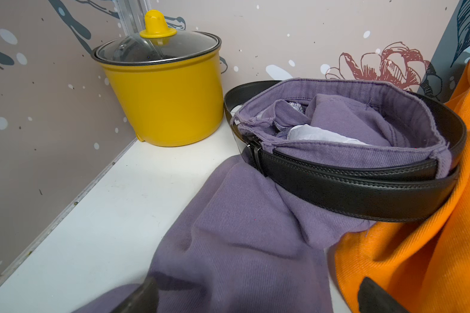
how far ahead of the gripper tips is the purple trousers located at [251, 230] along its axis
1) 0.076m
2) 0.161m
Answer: 1)
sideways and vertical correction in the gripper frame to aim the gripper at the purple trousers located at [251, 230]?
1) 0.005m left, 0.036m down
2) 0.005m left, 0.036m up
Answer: 1)
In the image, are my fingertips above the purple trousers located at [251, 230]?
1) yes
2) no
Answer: 2)
